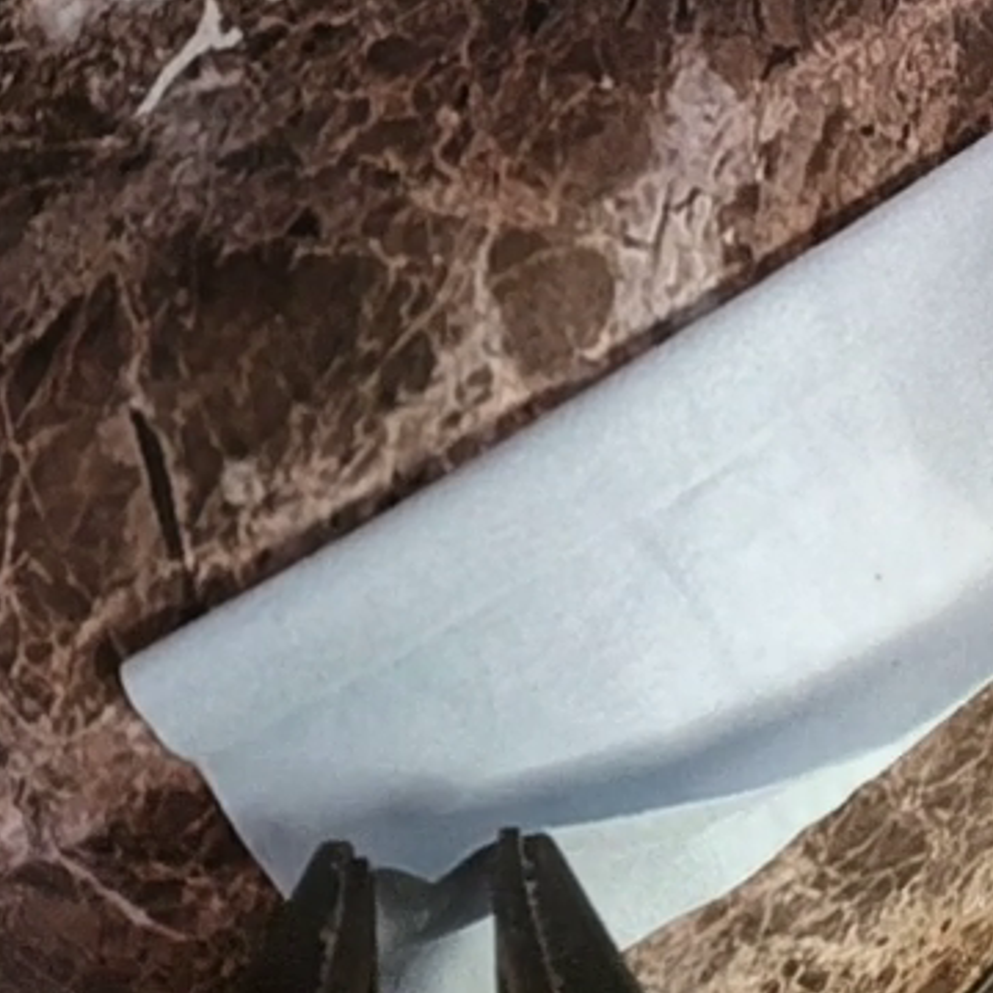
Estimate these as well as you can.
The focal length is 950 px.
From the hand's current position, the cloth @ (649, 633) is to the right.
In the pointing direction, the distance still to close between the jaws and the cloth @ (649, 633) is 2.2 cm.
